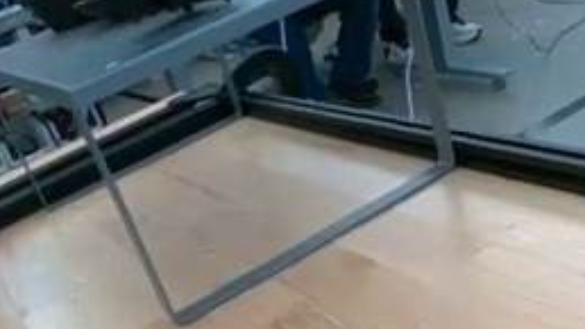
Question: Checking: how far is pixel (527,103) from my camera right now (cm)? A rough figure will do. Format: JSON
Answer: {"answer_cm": 266}

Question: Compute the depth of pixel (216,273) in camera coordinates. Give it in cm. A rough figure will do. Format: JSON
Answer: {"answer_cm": 47}

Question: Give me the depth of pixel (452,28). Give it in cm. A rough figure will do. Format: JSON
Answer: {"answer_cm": 336}

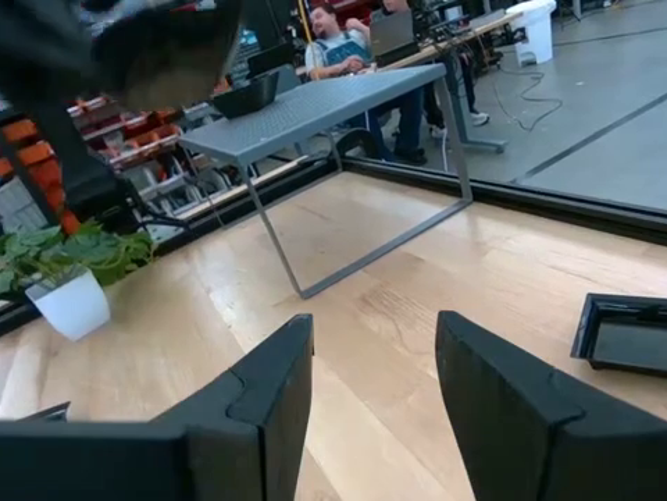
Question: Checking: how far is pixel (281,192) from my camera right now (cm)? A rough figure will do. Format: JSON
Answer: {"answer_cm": 74}

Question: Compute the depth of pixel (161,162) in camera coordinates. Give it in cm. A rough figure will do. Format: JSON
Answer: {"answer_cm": 209}

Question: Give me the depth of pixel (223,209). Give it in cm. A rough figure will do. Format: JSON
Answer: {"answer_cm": 72}

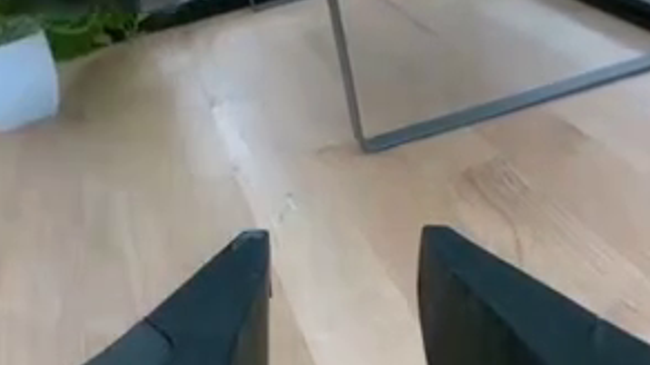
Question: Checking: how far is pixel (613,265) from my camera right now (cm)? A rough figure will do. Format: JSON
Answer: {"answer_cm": 32}

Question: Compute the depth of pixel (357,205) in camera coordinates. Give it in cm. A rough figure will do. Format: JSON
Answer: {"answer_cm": 38}

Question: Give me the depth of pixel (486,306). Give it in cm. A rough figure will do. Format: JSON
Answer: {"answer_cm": 8}

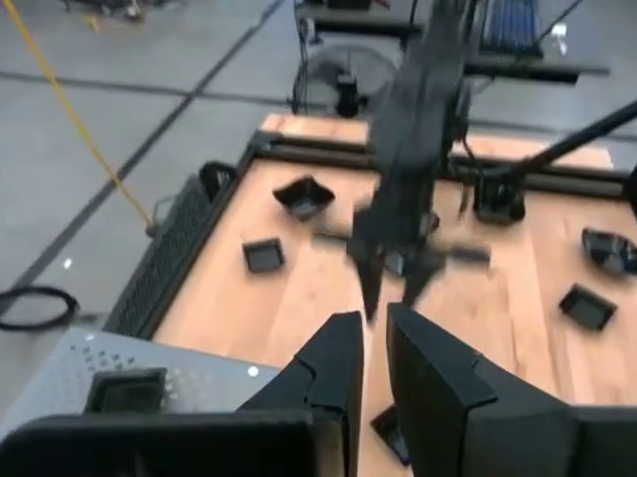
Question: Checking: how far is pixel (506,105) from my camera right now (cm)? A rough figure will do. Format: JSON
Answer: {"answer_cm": 276}

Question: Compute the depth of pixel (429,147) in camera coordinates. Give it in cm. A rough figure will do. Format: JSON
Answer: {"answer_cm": 35}

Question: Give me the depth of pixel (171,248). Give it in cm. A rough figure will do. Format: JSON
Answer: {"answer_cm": 111}

